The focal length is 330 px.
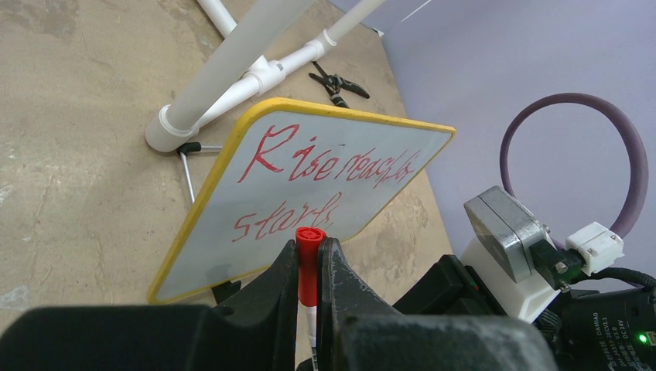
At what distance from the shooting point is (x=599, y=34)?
660mm

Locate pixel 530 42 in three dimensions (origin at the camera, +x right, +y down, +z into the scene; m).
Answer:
(0.442, -0.327, 0.738)

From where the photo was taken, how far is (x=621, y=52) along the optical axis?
638 millimetres

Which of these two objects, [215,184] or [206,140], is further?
[206,140]

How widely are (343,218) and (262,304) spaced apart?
309 millimetres

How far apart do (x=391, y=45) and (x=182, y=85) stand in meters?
0.742

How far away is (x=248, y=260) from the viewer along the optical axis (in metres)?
0.314

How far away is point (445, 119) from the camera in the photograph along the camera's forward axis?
0.861 meters

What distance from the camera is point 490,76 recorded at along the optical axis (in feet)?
2.597

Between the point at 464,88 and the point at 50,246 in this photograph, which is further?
the point at 464,88

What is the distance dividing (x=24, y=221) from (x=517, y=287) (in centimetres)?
33.6

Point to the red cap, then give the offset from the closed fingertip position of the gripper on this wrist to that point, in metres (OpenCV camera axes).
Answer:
(308,238), offset (-0.002, -0.005, -0.017)

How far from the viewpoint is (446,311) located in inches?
8.54

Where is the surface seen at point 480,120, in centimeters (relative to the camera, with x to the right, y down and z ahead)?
(35.7, -16.4, 80.6)

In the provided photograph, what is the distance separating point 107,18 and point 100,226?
0.220m

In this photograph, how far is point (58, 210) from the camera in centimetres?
25.7

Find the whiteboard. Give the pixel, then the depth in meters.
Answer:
(216,255), 0.263 meters

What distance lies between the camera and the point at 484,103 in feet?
2.623

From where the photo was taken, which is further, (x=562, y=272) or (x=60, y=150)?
(x=60, y=150)
